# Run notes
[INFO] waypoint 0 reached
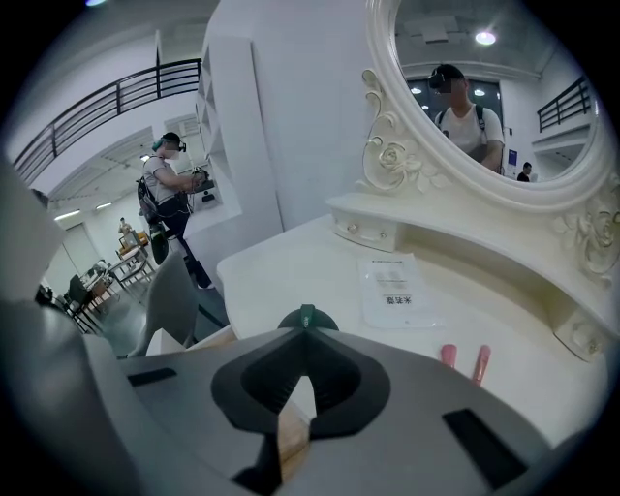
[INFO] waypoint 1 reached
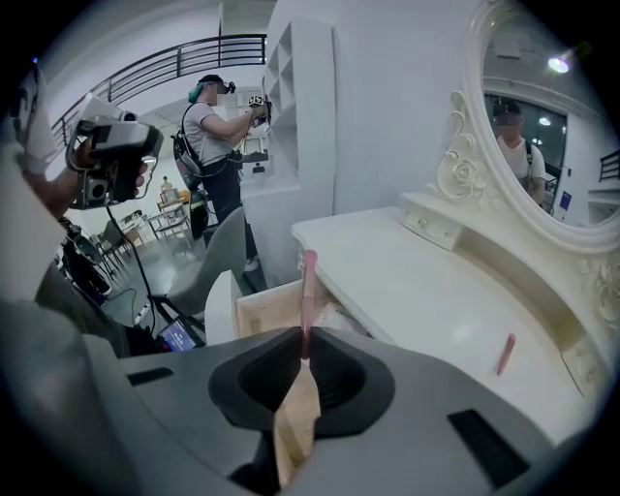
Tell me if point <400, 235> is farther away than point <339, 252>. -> yes
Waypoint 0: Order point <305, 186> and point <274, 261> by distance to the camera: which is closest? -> point <274, 261>
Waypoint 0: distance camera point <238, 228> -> 83.8 centimetres
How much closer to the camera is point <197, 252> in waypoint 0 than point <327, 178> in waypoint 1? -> 16.8 centimetres
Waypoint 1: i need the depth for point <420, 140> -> 35.6 centimetres
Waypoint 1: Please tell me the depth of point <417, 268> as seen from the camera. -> 23.9 centimetres
